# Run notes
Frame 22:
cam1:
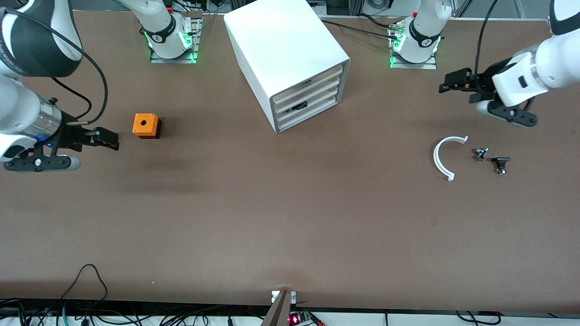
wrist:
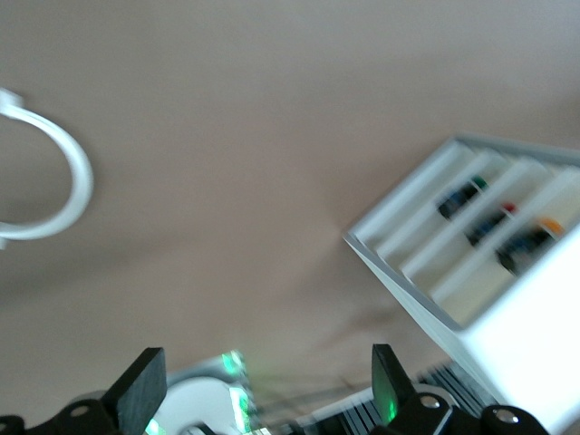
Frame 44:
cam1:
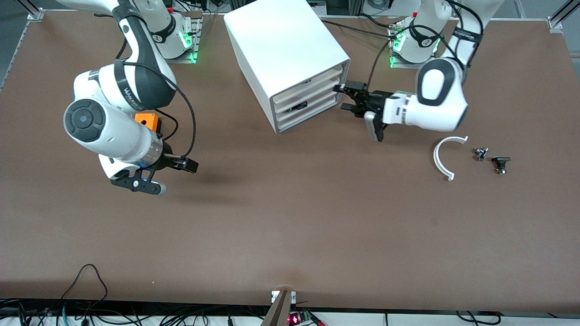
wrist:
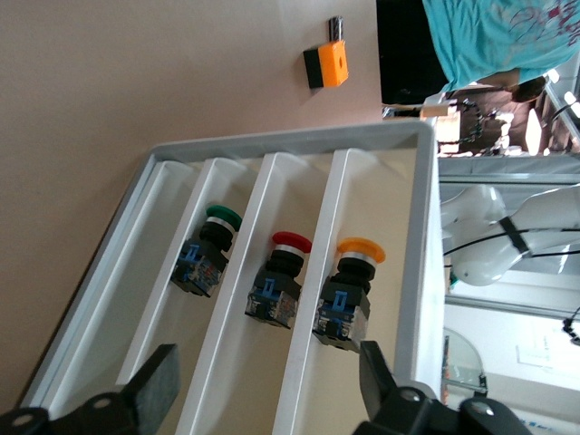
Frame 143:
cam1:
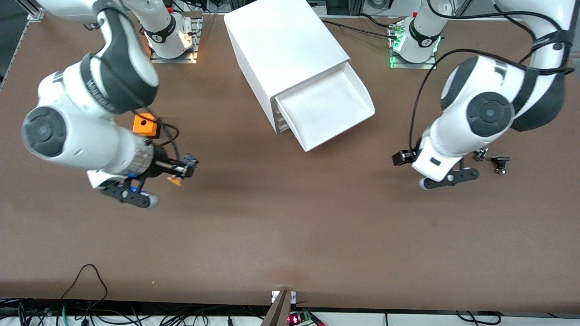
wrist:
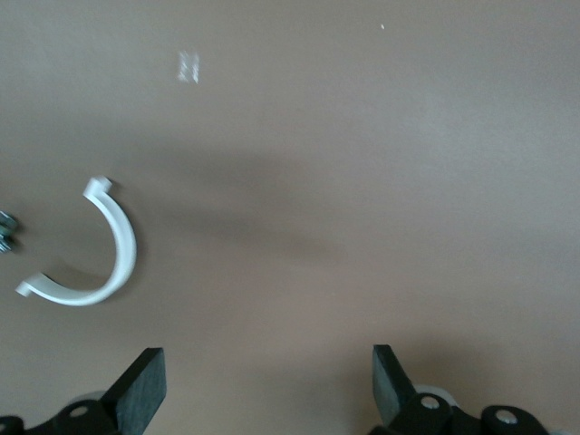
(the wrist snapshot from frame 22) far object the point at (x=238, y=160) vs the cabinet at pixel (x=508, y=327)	The point at (x=238, y=160)
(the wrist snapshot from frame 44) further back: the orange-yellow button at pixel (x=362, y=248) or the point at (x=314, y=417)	The orange-yellow button at pixel (x=362, y=248)
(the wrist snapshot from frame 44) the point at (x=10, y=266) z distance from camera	265 mm
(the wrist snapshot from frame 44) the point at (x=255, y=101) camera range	555 mm
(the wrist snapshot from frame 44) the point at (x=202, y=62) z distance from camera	440 mm
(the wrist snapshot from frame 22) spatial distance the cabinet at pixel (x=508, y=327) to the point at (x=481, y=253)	93 mm
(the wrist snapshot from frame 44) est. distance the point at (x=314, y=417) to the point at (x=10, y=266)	249 mm
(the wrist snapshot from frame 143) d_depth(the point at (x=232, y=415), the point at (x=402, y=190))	94 mm
